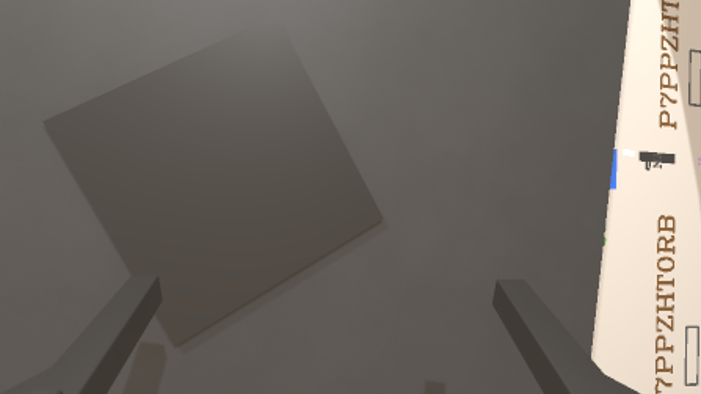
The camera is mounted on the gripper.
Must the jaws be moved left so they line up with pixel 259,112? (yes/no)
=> Yes.
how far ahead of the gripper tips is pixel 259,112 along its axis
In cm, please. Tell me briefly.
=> Along the tool axis, pixel 259,112 sits beyond the tool tip by 5.9 centimeters.
